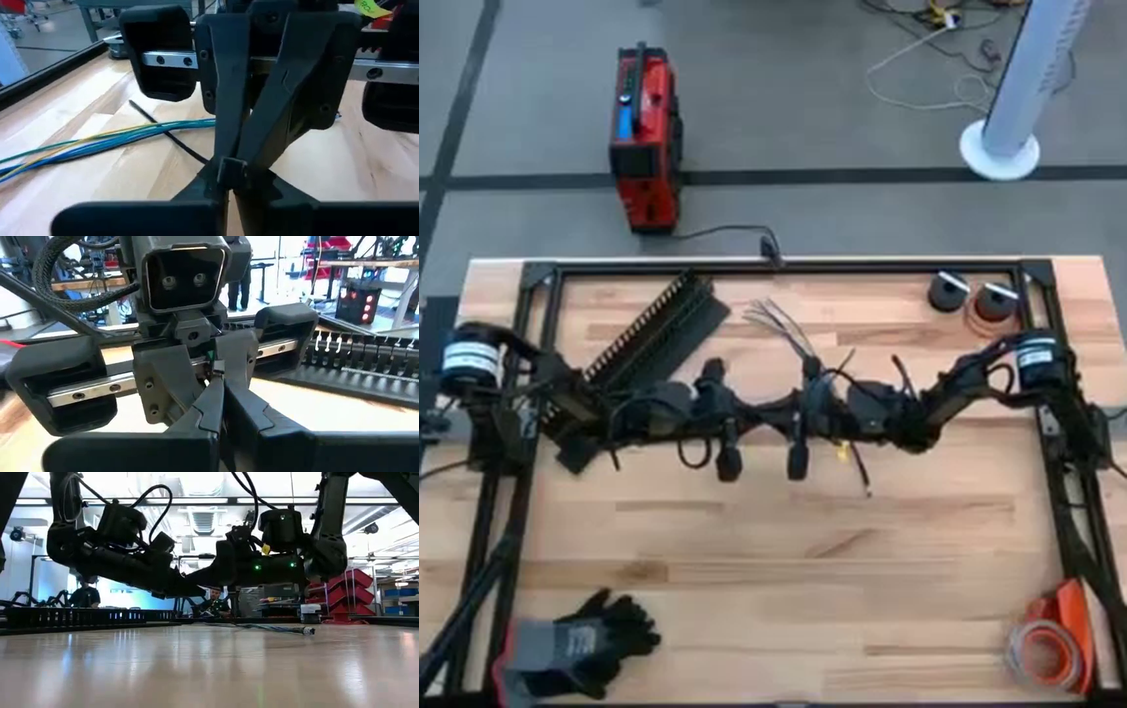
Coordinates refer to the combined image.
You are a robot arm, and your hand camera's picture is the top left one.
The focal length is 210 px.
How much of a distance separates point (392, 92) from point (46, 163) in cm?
28.2

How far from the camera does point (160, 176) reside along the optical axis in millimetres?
195

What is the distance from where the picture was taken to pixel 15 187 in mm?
185

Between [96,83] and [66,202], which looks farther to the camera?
[96,83]

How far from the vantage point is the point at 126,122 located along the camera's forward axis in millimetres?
261

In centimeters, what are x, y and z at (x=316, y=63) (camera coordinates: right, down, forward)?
(4.4, -2.4, 8.9)

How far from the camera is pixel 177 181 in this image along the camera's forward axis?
0.621 ft

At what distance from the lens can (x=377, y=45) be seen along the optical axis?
0.361ft

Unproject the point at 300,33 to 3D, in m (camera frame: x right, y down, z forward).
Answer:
(0.040, -0.039, 0.094)

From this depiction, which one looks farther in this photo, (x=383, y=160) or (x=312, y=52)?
(x=383, y=160)

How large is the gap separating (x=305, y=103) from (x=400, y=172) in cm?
16.4

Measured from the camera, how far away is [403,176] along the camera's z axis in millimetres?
192

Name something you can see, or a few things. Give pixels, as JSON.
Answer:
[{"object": "cables", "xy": [99, 144]}]

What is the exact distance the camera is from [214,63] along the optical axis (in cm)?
11.8

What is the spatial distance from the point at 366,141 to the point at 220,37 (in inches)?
8.49

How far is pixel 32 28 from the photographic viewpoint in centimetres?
340.0

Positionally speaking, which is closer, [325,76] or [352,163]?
[325,76]

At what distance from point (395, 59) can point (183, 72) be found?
123 millimetres
